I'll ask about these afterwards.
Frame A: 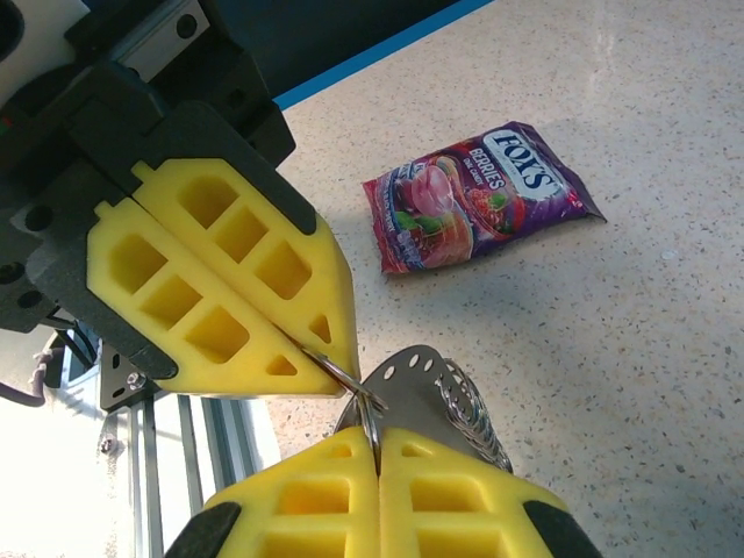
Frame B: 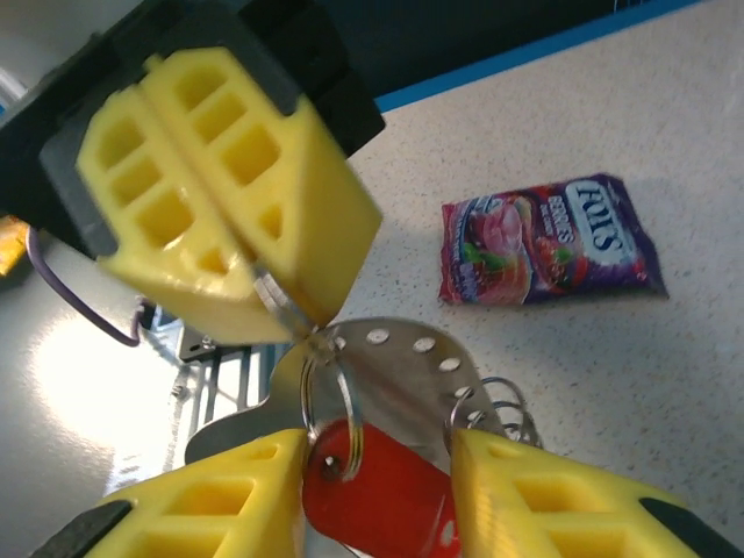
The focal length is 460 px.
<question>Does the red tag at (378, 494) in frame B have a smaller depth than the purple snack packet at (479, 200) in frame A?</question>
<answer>Yes</answer>
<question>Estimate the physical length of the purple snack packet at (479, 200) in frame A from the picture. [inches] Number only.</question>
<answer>6.3</answer>
